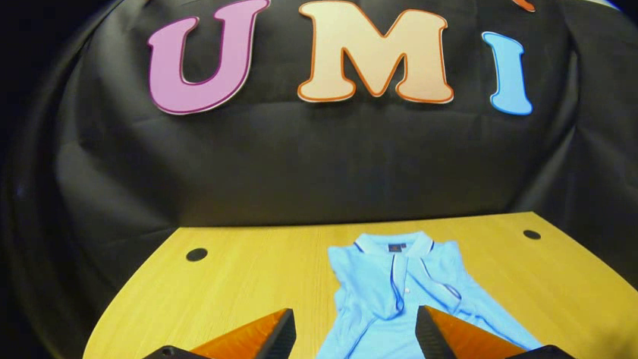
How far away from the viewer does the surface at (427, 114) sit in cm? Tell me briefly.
The camera is 47.9cm from the surface at (427, 114).
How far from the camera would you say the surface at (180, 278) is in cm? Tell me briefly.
38.2cm, roughly.
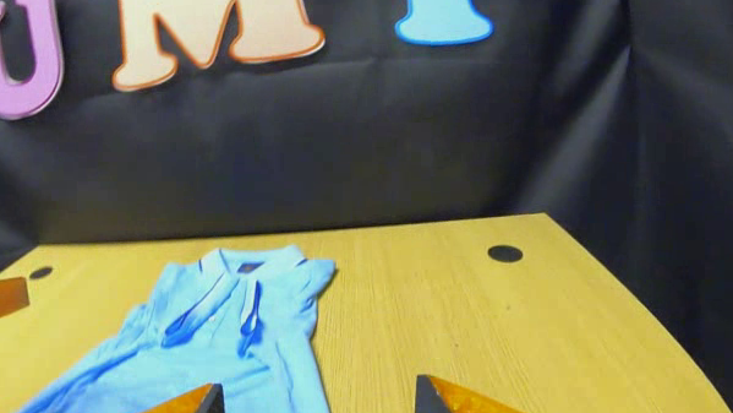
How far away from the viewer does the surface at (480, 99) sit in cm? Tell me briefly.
The camera is 63.4cm from the surface at (480, 99).
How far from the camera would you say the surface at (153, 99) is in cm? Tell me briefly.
55.2cm, roughly.
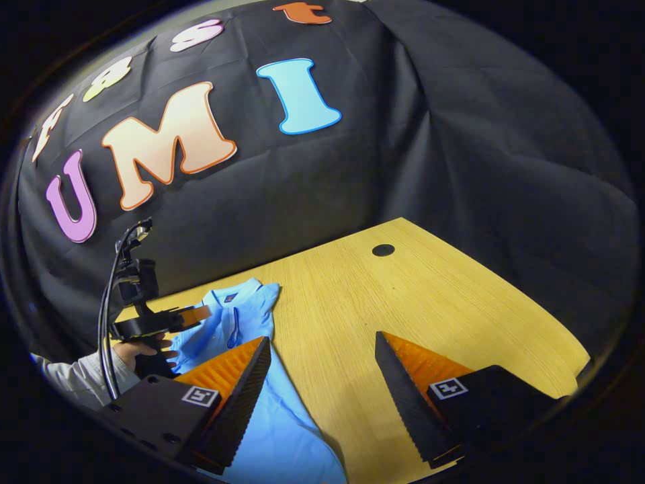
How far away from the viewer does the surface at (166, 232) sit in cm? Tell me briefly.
The camera is 46.3cm from the surface at (166, 232).
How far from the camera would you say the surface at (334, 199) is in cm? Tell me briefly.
57.3cm, roughly.
